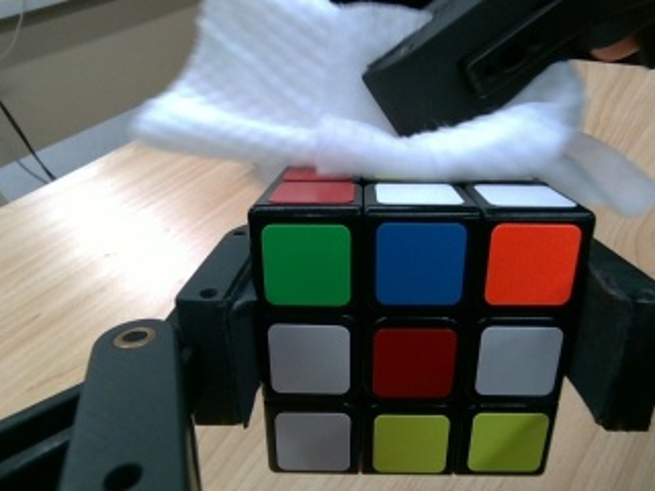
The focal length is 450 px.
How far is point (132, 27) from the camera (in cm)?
138.7
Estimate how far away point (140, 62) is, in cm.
144.6
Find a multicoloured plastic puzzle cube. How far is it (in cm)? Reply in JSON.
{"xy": [412, 346], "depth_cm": 8.1}
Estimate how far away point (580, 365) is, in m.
0.080
